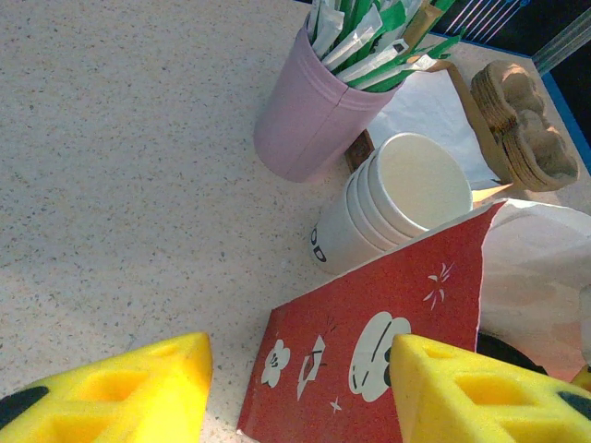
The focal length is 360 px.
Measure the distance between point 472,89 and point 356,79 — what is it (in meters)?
0.379

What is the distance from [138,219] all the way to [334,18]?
0.799 feet

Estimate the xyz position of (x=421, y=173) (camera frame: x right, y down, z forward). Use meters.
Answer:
(0.107, -0.041, 0.305)

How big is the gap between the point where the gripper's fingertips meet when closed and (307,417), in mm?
127

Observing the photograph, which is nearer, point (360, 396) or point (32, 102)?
point (360, 396)

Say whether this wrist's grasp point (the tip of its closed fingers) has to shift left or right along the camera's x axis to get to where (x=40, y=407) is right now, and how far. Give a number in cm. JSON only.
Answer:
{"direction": "left", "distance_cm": 4.3}

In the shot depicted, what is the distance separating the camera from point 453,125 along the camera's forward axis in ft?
1.710

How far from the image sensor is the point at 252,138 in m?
0.425

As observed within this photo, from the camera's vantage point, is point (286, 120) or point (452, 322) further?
point (286, 120)

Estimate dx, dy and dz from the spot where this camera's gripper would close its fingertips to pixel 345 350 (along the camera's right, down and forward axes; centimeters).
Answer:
(2.5, 3.3, 9.2)

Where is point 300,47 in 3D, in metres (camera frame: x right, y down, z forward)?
(0.004, -0.145, 0.298)

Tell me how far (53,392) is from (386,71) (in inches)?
10.57

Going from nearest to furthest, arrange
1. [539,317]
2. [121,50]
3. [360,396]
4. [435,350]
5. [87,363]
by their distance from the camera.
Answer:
[435,350] < [360,396] < [539,317] < [87,363] < [121,50]

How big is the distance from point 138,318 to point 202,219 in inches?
4.38

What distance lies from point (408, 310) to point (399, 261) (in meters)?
0.027

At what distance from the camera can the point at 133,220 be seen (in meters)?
0.339

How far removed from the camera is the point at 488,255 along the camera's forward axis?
7.08 inches

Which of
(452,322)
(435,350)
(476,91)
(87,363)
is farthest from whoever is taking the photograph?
(476,91)

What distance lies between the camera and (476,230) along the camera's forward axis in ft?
0.437

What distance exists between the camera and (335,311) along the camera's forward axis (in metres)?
0.214

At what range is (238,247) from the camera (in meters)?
0.367

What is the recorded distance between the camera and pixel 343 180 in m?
0.451

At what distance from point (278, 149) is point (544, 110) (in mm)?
453

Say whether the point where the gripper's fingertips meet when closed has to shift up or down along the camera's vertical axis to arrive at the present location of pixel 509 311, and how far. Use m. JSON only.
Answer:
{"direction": "down", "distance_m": 0.025}

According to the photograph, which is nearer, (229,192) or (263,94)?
(229,192)

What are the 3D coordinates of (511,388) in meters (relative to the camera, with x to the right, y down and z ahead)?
(0.040, 0.031, 0.067)

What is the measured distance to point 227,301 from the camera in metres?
0.342
